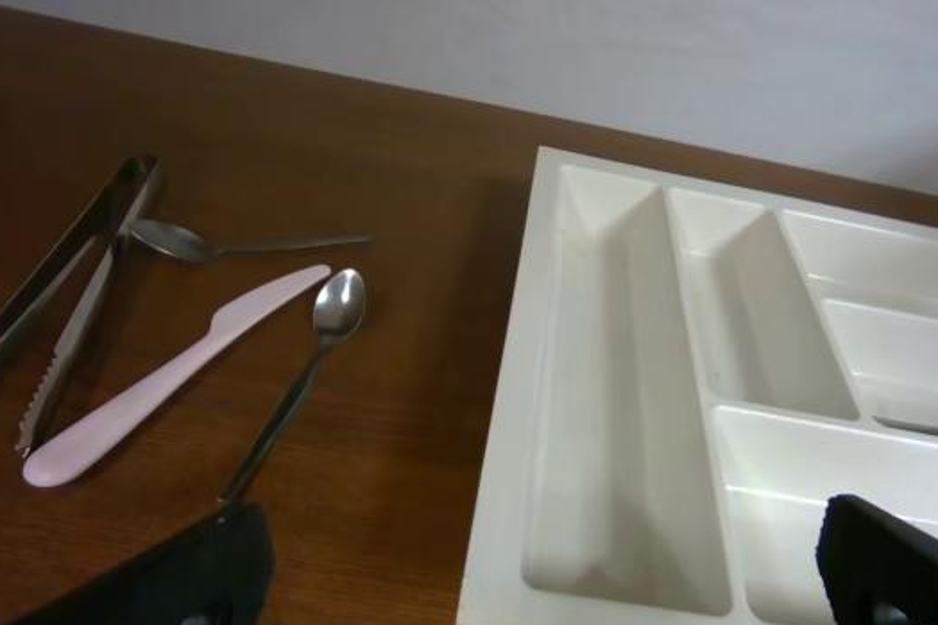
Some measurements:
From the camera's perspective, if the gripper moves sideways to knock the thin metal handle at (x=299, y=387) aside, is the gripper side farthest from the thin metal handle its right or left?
right

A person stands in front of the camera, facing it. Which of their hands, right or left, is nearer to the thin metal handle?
right

